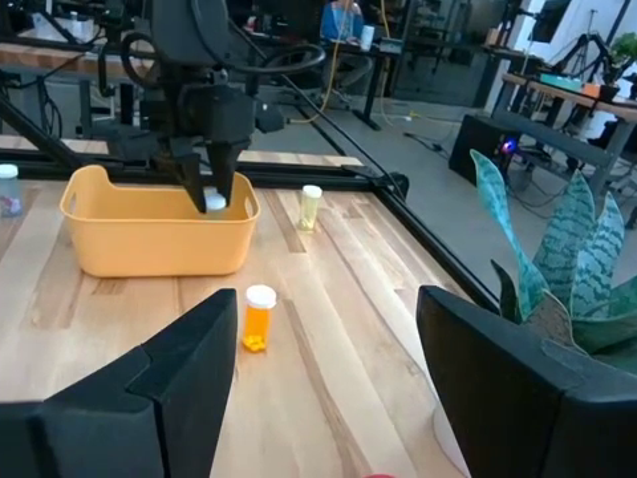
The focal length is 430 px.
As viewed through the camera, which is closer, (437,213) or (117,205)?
(117,205)

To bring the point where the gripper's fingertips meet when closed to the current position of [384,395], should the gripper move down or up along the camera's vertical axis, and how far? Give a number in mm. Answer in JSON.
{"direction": "down", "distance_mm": 118}

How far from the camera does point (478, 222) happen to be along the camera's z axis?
2.880 m

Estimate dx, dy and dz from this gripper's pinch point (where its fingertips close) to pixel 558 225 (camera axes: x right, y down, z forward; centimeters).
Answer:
(17.8, -2.8, 23.0)

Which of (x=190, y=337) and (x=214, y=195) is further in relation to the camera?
(x=214, y=195)

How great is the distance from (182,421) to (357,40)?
417.8 centimetres

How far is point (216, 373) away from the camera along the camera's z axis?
85 millimetres

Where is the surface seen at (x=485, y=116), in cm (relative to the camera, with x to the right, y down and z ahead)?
(136.1, -100.9, 361.3)

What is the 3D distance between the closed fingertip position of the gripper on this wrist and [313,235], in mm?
503

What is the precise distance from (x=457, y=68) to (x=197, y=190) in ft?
16.564

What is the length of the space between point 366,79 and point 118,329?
470.7cm

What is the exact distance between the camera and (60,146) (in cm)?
61.7

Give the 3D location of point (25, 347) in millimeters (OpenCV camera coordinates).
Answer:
(-246, 91, 350)

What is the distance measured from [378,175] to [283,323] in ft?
1.455

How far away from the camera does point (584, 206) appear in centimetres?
33.7

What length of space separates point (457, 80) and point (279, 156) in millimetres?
4642

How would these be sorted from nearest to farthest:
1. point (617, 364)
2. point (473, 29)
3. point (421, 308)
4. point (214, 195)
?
point (421, 308) < point (617, 364) < point (214, 195) < point (473, 29)

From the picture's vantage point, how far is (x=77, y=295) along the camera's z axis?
0.417 metres

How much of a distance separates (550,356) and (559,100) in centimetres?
419.1

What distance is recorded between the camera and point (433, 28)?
4.486 meters

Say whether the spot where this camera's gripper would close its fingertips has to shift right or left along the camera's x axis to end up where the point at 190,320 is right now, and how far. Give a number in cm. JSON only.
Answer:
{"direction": "left", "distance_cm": 3.0}

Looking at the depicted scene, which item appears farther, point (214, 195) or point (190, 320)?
point (214, 195)

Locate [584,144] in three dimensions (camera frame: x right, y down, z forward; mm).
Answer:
(1924, -689, 3217)

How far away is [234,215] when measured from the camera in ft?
1.785

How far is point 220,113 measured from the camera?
1.291 feet

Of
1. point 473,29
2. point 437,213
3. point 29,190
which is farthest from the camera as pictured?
point 473,29

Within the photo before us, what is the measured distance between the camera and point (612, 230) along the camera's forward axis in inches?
11.64
